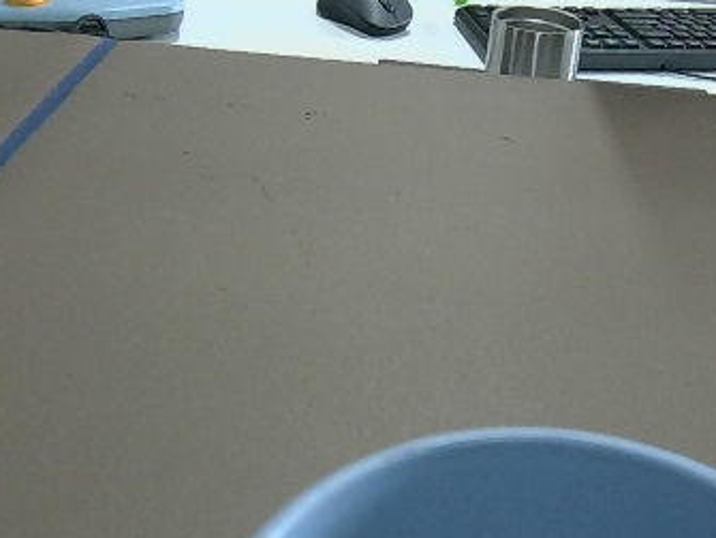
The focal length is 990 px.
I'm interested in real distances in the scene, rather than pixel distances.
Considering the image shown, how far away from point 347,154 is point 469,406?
18.7cm

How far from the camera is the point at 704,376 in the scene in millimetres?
332

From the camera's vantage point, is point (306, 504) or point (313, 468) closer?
point (306, 504)

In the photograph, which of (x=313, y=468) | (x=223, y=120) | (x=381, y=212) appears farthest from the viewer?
(x=223, y=120)

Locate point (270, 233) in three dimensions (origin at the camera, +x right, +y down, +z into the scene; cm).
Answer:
(-3.5, -1.4, 40.0)

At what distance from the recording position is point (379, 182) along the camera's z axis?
1.454 ft

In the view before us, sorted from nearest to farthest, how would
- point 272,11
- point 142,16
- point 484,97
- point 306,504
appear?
point 306,504 → point 484,97 → point 142,16 → point 272,11

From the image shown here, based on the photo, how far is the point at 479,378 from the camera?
32.6 centimetres

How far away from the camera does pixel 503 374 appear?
0.329m

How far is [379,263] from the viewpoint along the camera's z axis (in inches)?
15.15

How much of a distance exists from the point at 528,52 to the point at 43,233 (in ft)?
1.049

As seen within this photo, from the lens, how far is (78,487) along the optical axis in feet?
0.911

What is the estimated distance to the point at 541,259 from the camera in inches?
15.51

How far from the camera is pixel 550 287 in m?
0.377

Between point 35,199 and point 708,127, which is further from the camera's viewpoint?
point 708,127

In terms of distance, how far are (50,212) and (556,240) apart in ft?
0.675

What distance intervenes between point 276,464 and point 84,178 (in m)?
0.197

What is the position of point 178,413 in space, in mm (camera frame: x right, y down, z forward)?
(-54, 44, 305)

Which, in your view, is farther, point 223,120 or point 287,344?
point 223,120

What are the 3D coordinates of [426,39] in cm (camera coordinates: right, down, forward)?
(6.4, -21.6, 92.2)

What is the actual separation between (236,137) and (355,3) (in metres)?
0.496

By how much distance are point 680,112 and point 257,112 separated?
23.2 cm

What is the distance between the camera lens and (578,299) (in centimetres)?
36.9
